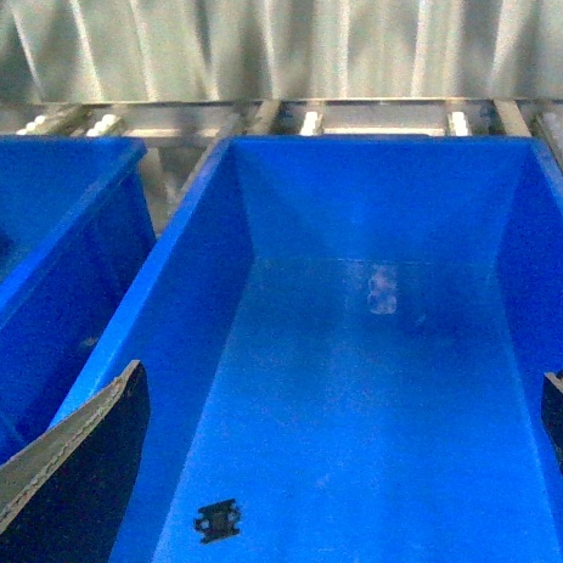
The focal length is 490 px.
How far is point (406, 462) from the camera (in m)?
0.430
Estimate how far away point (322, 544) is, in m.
0.378
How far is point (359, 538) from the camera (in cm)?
38.0
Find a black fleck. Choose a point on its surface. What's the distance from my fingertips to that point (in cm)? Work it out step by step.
Where the fingertips would meet: at (341, 386), depth ≈ 10.0 cm
Black fleck: at (219, 517), depth ≈ 39.4 cm
Ahead = object depth - fingertip depth = 39.4 - 10.0 = 29.4 cm
Right of the fingertips ≈ -7.7 cm
Down from the fingertips ≈ 17.4 cm
Distance = √(ahead² + right² + down²) = √(29.4² + (-7.7)² + 17.4²) = 35.0 cm
